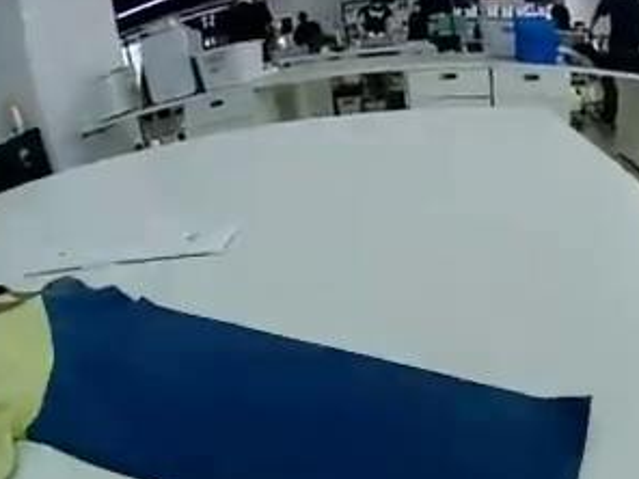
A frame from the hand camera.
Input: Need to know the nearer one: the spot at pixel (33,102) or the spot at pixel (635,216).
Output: the spot at pixel (635,216)
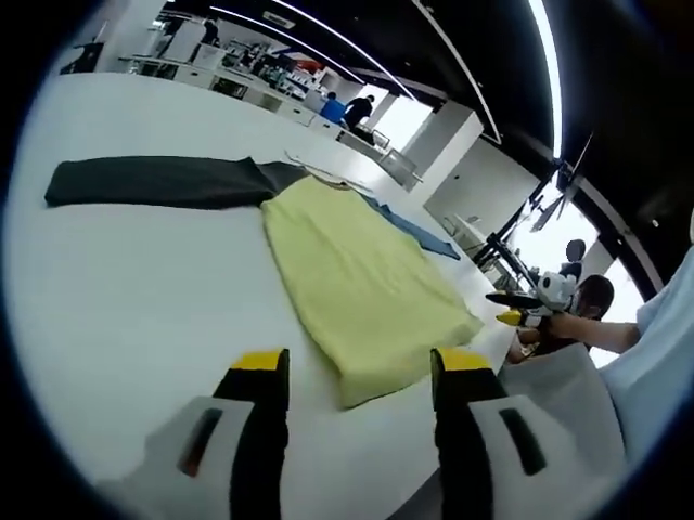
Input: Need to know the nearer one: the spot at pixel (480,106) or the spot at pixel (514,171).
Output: the spot at pixel (480,106)
